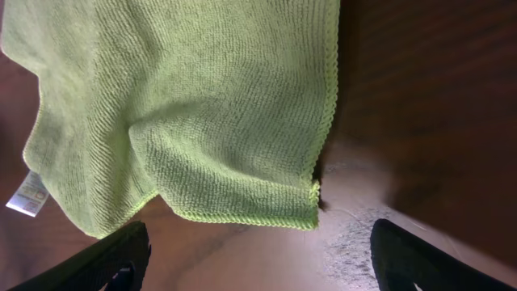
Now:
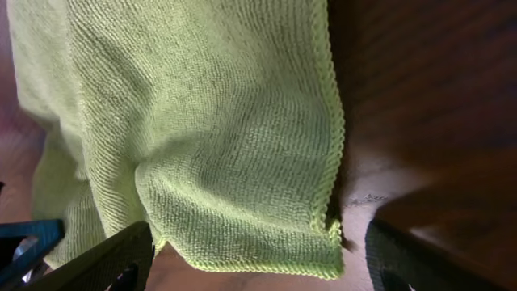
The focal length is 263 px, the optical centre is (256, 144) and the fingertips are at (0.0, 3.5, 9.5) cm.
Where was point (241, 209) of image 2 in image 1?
[239, 162]
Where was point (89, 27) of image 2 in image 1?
out of view
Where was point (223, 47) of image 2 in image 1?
[242, 22]
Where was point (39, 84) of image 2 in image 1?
[30, 29]
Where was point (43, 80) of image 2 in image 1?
[38, 25]
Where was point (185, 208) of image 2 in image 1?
[180, 164]
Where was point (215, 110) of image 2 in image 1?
[222, 79]
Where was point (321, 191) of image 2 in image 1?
[312, 150]
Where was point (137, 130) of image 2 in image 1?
[139, 90]
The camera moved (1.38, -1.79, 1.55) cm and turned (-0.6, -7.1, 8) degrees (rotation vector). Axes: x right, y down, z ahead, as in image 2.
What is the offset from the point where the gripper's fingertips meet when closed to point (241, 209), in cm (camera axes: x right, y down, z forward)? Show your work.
In image 1: (239, 162)
Lens distortion: small
Corrected for the turn = (239, 162) rotated by (0.6, 7.1, -8) degrees = (274, 159)
Disparity in y = 159 - 209 = -50 px
Pixels from centre = 159 - 144 = 15 px
Depth = (focal length · move down - pixels from centre · move ahead) / disparity = (263 · (-1.79) - 15 · 1.55) / (-50) = (-470.77 - 23.25) / (-50) = -494.02 / (-50) = 9.9 cm
Right of the camera = (x - centre x) · depth / focal length = (241 - 256) · 9.9 / 263 = -0.6 cm
Down from the camera = (y - centre y) · depth / focal length = (209 - 144) · 9.9 / 263 = 2.4 cm
Offset = (right, down, depth) - fingertips = (-0.6, 2.4, 9.9) - (0.0, 3.5, 9.5) = (-0.6, -1.1, 0.4) cm
Would the fingertips close on that exact spot? maybe
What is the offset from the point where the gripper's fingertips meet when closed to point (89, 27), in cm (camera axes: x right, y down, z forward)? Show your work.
In image 1: out of view, so can't triangulate
Depth ≈ 11.7 cm
Right of the camera = (x - centre x) · depth / focal length = (89 - 256) · 11.7 / 263 = -7.4 cm
Down from the camera = (y - centre y) · depth / focal length = (27 - 144) · 11.7 / 263 = -5.2 cm
Offset = (right, down, depth) - fingertips = (-7.4, -5.2, 11.7) - (0.0, 3.5, 9.5) = (-7.4, -8.7, 2.2) cm
Would the fingertips close on that exact spot? no
